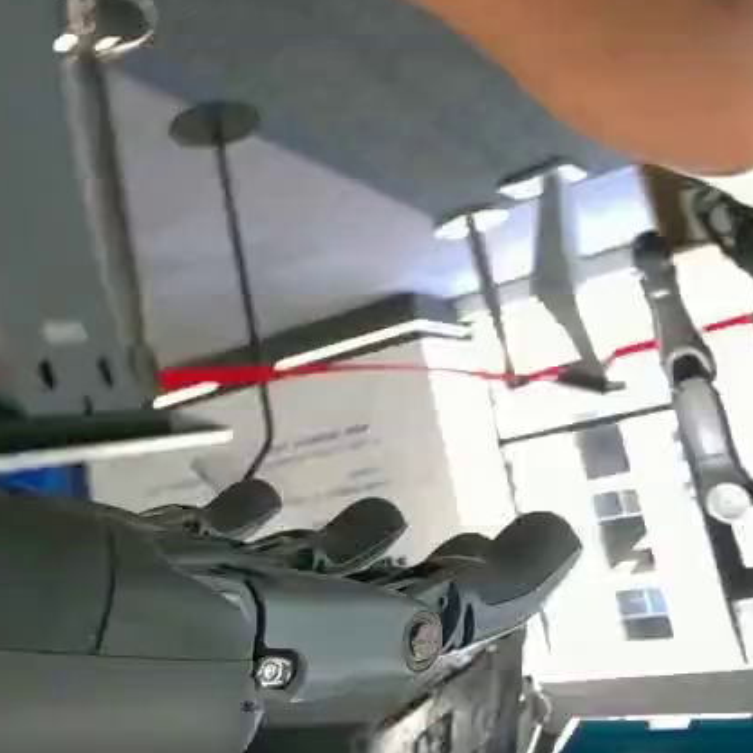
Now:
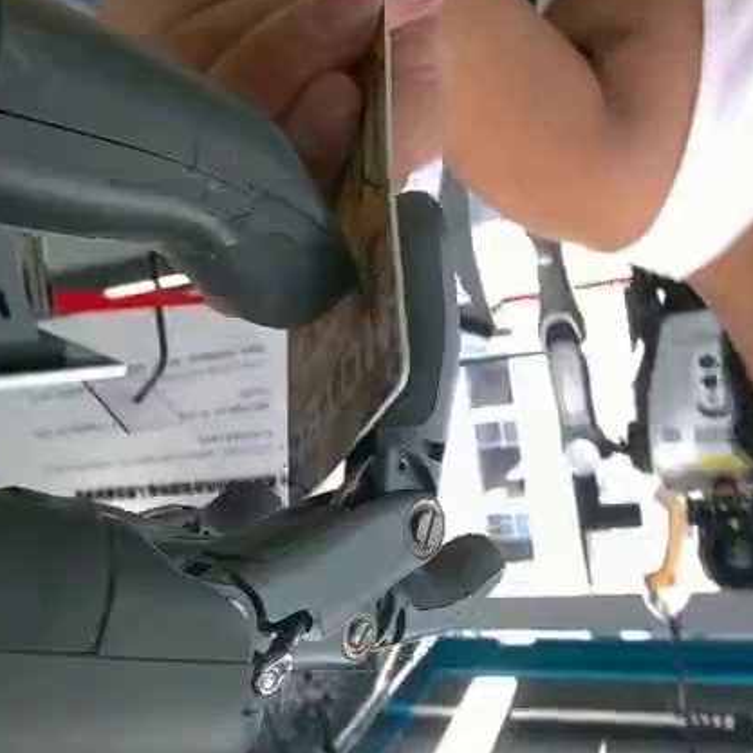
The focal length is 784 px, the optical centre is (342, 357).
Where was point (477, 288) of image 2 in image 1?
[586, 344]
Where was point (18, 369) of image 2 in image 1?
[123, 437]
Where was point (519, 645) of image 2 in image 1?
[673, 728]
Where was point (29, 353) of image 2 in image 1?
[134, 421]
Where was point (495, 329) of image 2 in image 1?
[609, 383]
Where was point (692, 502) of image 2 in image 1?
out of view
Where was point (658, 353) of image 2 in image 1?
out of view
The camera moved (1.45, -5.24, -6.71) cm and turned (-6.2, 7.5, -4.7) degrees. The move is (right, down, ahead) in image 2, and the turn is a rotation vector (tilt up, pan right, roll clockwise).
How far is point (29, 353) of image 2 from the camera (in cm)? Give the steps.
Match in image 1: (134, 421)
Lens distortion: small
Without the rotation = (134, 421) rotated by (6.2, -7.5, 4.7) degrees = (19, 315)
Parallax in y = 315 - 353 = -38 px
Pixels from centre = 315 - 357 = -42 px
Depth = (focal length × move down - pixels from centre × move ahead) / parallax = (784 × (-5.24) - (-42) × (-6.71)) / (-38) = (-4108.16 - 281.82) / (-38) = -4389.98 / (-38) = 115.5 cm
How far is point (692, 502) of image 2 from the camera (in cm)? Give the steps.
Match in image 1: out of view, so can't triangulate
Depth ≈ 175.5 cm
